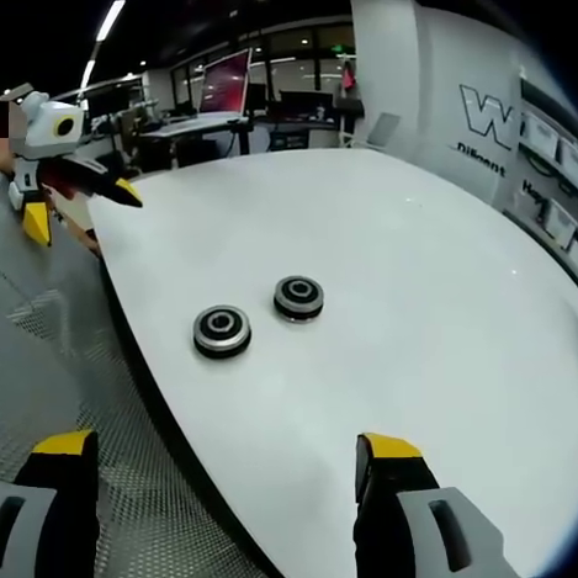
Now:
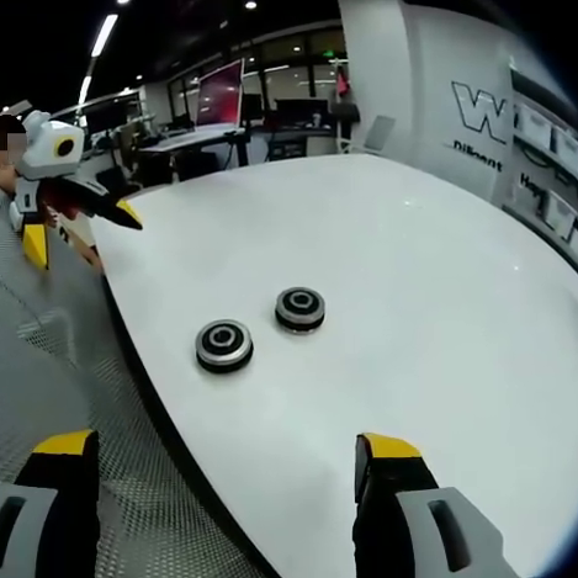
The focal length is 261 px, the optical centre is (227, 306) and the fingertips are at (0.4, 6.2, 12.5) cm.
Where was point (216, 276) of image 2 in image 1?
[214, 262]
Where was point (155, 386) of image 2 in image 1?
[153, 373]
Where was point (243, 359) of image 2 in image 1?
[241, 346]
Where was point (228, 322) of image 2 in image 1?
[227, 307]
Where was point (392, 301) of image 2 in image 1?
[390, 296]
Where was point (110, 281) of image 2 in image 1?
[107, 263]
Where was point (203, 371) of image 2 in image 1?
[200, 356]
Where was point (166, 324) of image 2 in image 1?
[164, 310]
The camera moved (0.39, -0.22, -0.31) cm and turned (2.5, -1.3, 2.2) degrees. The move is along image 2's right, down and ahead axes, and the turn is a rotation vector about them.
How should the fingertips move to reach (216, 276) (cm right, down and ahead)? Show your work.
Match in image 1: (214, 262)
Lens distortion: small
With the camera's turn undone = (214, 262) rotated by (-2.5, 1.3, -2.2) degrees = (219, 274)
Parallax in x = 219 − 216 = 3 px, too small to triangulate
Estimated depth ≈ 28.1 cm
Right of the camera = (x − centre x) × depth ÷ focal length = (216 − 227) × 28.1 ÷ 261 = -1.2 cm
Down from the camera = (y − centre y) × depth ÷ focal length = (276 − 306) × 28.1 ÷ 261 = -3.2 cm
Offset = (right, down, depth) − fingertips = (-1.2, -3.2, 28.1) − (0.4, 6.2, 12.5) = (-1.6, -9.4, 15.6) cm
Between the fingers? no
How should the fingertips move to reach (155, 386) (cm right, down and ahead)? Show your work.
Match in image 1: (153, 373)
Lens distortion: small
With the camera's turn undone = (153, 373) rotated by (-2.5, 1.3, -2.2) degrees = (161, 388)
Parallax in x = 161 − 155 = 6 px, too small to triangulate
Estimated depth ≈ 18.8 cm
Right of the camera ≈ -5.5 cm
Down from the camera ≈ 6.1 cm
Offset = (right, down, depth) − fingertips = (-5.5, 6.1, 18.8) − (0.4, 6.2, 12.5) = (-5.9, -0.1, 6.3) cm
Between the fingers? no
